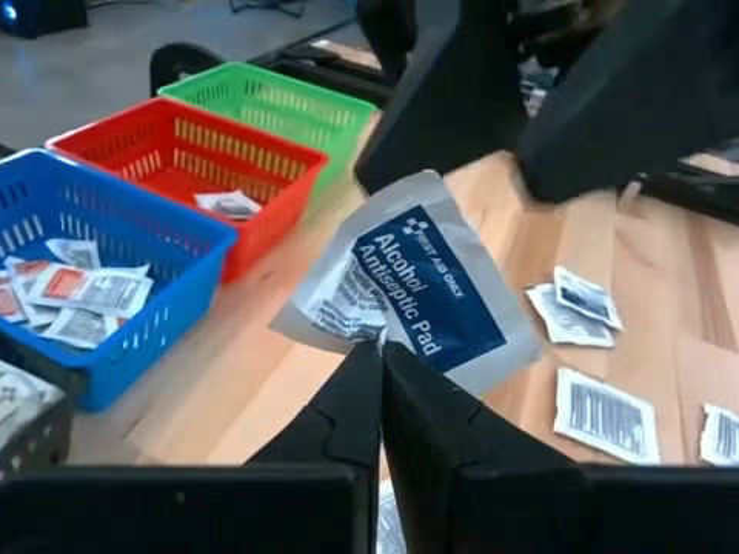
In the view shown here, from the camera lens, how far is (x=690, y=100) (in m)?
0.093

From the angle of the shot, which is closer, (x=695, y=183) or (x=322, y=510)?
(x=322, y=510)

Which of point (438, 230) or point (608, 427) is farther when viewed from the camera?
point (608, 427)

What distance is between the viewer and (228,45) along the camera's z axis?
3.110 metres

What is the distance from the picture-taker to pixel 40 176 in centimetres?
29.4

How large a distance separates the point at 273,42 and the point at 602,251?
3354mm

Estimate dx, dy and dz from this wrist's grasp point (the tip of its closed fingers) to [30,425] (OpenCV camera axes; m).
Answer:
(-0.121, 0.032, 0.055)

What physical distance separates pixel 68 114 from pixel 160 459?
2.437 m

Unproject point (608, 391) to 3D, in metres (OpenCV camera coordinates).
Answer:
(0.142, 0.069, 0.306)

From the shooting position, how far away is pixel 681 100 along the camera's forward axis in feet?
0.302

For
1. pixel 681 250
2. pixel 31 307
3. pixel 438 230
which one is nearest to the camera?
pixel 438 230

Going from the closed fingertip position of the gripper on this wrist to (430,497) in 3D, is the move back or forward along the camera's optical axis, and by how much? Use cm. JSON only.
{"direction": "back", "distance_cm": 4.0}

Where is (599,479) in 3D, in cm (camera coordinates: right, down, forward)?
(1.6, 1.4, 3.6)

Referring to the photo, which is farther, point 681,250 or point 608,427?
point 681,250

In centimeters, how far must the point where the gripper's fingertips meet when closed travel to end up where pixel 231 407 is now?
16.3

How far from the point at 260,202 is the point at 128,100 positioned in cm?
236.6

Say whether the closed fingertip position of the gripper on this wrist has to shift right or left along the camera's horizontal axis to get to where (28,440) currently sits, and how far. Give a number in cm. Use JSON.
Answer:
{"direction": "left", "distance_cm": 12.4}

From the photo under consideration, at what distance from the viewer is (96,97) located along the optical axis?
7.558 ft

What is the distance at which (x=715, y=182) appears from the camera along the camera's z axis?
52.0 cm

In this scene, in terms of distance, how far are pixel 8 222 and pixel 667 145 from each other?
0.331 m

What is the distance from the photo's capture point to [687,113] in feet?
0.306

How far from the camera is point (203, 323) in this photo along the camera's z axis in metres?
0.287

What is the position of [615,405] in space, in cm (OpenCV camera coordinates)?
(14.2, 7.5, 29.9)

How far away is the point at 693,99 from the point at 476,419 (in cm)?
7.1

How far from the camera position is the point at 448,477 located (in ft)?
0.202

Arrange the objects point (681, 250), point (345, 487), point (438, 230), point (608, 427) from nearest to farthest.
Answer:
point (345, 487) < point (438, 230) < point (608, 427) < point (681, 250)

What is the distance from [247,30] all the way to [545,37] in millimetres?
3745
